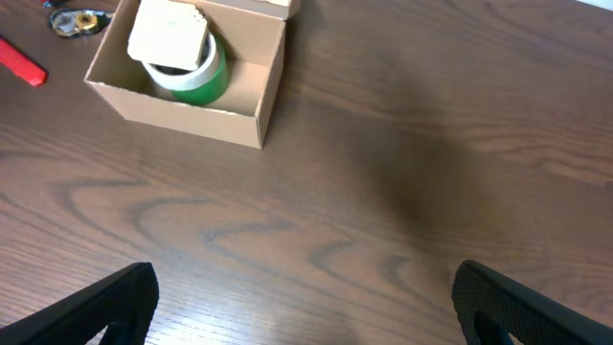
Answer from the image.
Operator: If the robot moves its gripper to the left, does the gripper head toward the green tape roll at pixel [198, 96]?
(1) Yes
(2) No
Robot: (1)
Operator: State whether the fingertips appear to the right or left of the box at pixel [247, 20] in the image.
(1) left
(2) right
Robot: (2)
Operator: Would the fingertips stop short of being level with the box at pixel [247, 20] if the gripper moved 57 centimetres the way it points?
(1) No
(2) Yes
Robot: (1)
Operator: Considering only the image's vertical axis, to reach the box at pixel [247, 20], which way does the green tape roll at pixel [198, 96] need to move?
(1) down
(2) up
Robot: (2)
